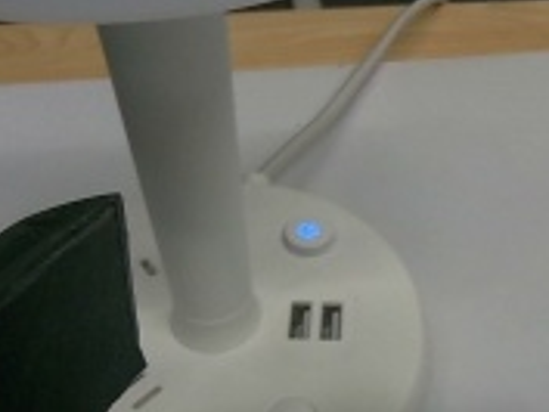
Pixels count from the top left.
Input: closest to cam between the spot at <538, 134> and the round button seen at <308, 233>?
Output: The round button seen at <308, 233>
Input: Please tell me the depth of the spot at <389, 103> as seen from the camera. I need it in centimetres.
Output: 31.7 centimeters
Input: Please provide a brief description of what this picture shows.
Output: The picture shows a white device with a round base and an upright column on a pale surface, with two USB-style ports, a blue-lit button and a cable, and a dark object at the left edge.
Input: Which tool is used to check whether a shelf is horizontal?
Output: A spirit level.
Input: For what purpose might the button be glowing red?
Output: The button is glowing blue, not red.
